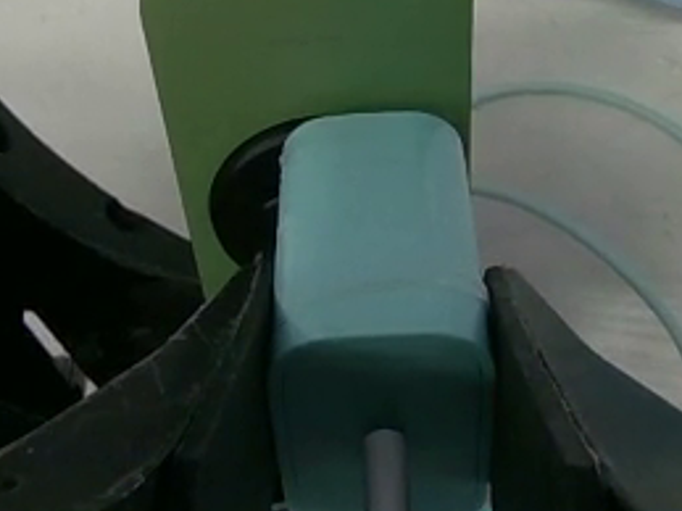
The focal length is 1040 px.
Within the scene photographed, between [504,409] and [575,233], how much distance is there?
0.173 meters

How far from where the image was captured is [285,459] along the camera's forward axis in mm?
136

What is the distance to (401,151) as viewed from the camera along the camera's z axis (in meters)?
0.145

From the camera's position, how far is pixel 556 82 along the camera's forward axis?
0.286m

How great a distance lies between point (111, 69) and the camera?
34.6 centimetres

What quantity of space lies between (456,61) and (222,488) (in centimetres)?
7.2

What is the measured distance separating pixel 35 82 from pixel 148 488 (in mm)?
308

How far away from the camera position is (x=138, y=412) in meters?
0.095

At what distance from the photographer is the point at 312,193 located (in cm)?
14.1

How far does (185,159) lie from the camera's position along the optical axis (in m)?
0.160

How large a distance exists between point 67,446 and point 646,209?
0.225 m

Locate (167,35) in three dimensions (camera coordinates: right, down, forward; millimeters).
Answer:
(-25, -31, 146)

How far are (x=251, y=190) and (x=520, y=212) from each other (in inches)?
5.98

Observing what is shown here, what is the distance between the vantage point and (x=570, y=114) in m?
0.287

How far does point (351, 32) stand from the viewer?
0.475 feet

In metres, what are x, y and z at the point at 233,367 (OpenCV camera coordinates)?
(-0.011, 0.011, 0.108)

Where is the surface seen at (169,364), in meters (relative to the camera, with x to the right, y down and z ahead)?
(-0.017, 0.011, 0.107)

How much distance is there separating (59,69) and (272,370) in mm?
255
